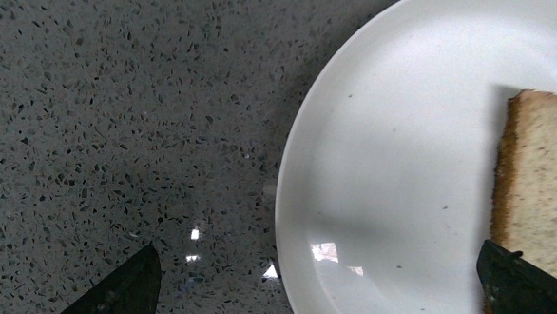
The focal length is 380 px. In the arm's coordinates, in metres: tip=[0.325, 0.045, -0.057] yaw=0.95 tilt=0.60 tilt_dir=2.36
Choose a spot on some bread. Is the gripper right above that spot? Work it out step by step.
Bread: pixel (545, 210)
Spot straight below the gripper: (291, 242)
Offset right in the picture: about 0.105 m
Offset up in the picture: about 0.013 m
Picture right, in the arm's axes = (cos(yaw), sin(yaw)) = (cos(0.95), sin(0.95)) = (0.582, 0.813)
Picture up, in the arm's axes = (-sin(yaw), cos(yaw)) = (-0.813, 0.582)
Move = offset right * picture right + offset up * picture up = 0.105 * (0.582, 0.813) + 0.013 * (-0.813, 0.582) = (0.051, 0.093) m
Target = tip + move = (0.325, 0.045) + (0.051, 0.093) = (0.376, 0.138) m
Distance to move = sqrt(0.051^2 + 0.093^2) = 0.106 m
Lined up (within 0.02 m)? 0.106 >= 0.02, so no
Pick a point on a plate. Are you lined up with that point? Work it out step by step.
Plate: pixel (393, 191)
Spot straight below the gripper: (291, 242)
Offset right in the picture: about 0.045 m
Offset up in the picture: about 0.021 m
Picture right, in the arm's axes = (cos(yaw), sin(yaw)) = (cos(0.95), sin(0.95)) = (0.582, 0.813)
Picture up, in the arm's axes = (-sin(yaw), cos(yaw)) = (-0.813, 0.582)
Move = offset right * picture right + offset up * picture up = 0.045 * (0.582, 0.813) + 0.021 * (-0.813, 0.582) = (0.009, 0.049) m
Target = tip + move = (0.325, 0.045) + (0.009, 0.049) = (0.334, 0.094) m
Distance to move = sqrt(0.009^2 + 0.049^2) = 0.050 m
Lined up (within 0.02 m)? 0.050 >= 0.02, so no
